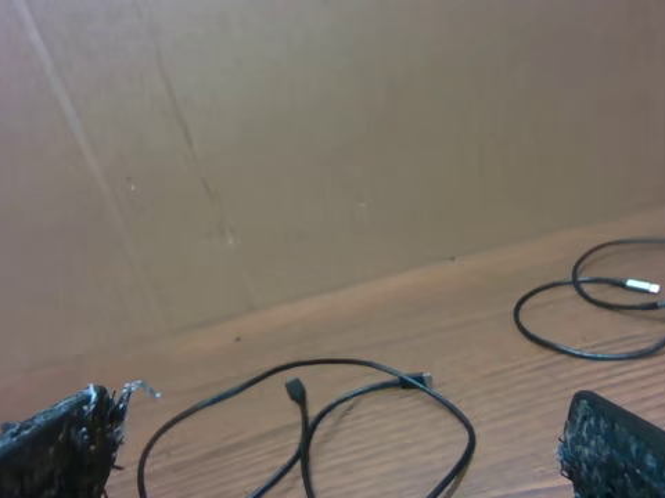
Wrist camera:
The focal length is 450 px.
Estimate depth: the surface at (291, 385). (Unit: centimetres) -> 45.8
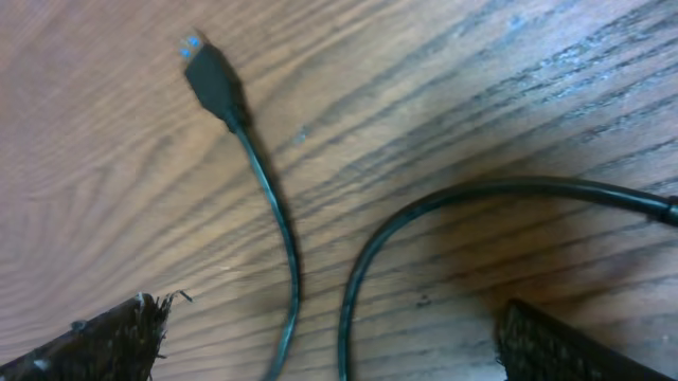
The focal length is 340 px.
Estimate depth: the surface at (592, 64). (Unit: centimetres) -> 8.7
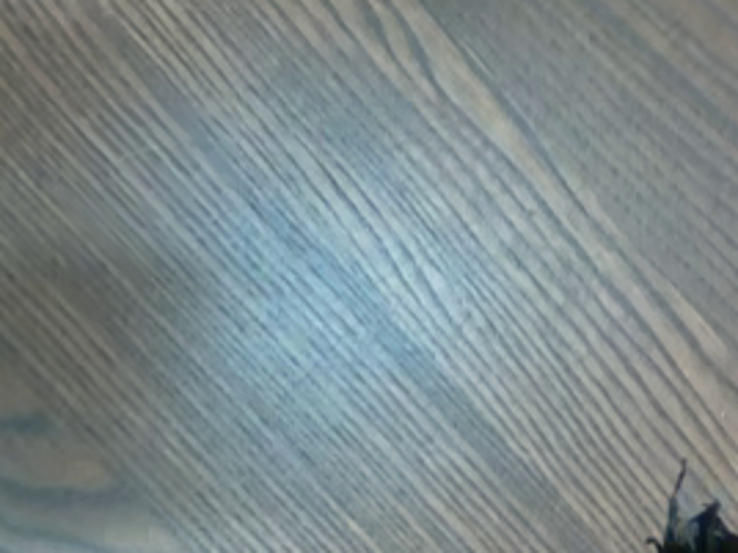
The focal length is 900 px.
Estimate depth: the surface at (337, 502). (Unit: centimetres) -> 27.1
